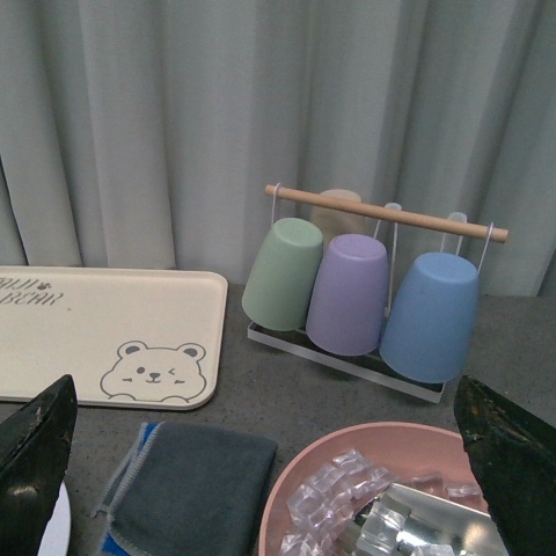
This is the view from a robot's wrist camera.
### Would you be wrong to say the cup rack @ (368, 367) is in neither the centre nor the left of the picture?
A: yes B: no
B

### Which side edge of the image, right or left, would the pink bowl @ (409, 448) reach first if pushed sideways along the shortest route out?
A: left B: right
B

